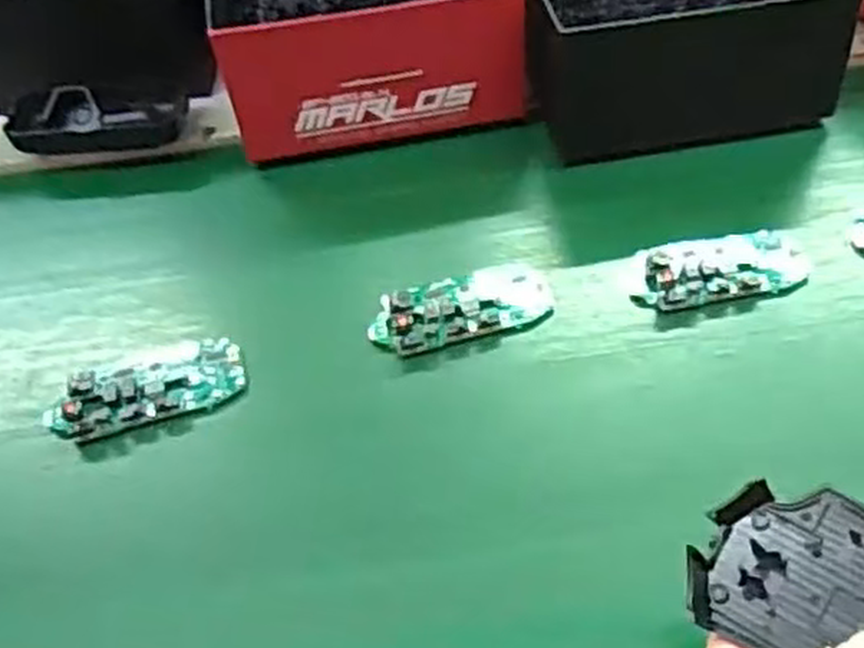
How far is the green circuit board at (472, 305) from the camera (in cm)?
50.6
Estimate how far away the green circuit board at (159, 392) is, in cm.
48.1
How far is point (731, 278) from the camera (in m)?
0.508
